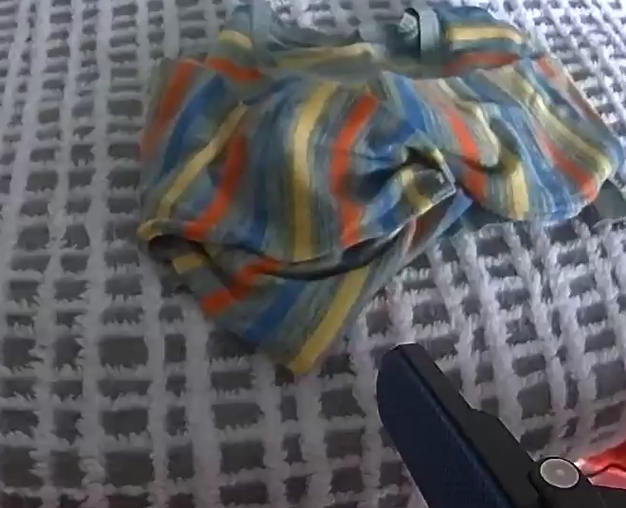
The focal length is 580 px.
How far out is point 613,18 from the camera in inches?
18.98

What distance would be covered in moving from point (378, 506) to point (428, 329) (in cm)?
9.4

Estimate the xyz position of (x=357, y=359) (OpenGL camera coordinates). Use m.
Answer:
(0.024, -0.053, -0.297)

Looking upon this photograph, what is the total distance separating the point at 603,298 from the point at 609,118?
0.158m

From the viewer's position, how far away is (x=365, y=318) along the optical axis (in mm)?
306

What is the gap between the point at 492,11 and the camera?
46.3cm

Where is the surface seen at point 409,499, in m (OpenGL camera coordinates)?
(0.057, -0.126, -0.283)

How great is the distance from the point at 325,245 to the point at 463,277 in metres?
0.088

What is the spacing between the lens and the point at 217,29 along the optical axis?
41.0 cm

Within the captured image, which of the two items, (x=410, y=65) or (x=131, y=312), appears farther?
(x=410, y=65)

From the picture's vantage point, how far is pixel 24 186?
32.1cm

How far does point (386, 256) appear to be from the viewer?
0.305 metres

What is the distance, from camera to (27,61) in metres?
0.379

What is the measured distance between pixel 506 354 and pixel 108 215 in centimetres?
23.7

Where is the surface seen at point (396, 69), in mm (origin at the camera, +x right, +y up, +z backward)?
(64, 127, -402)

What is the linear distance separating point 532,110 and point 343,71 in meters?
0.134

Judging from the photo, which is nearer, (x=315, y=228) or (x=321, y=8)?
(x=315, y=228)

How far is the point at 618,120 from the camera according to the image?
408 millimetres

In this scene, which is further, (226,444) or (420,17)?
(420,17)

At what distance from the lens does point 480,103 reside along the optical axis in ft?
1.152

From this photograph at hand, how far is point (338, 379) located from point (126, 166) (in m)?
0.177
